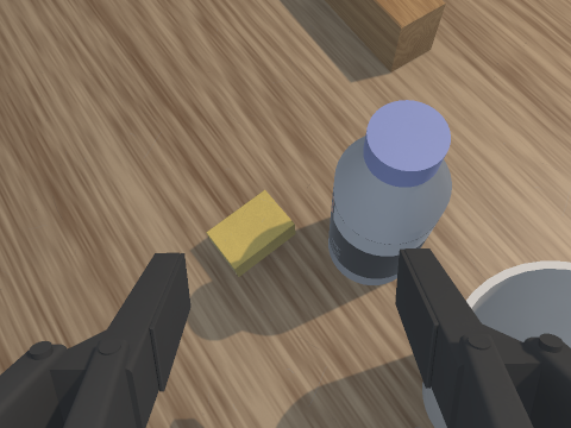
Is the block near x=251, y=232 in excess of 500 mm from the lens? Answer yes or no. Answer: No.
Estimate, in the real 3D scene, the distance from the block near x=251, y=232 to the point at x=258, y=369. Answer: Roughly 75 mm.
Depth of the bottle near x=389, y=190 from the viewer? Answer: Roughly 187 mm.
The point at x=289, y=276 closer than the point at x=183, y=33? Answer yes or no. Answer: Yes.
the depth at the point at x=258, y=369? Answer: Roughly 264 mm.
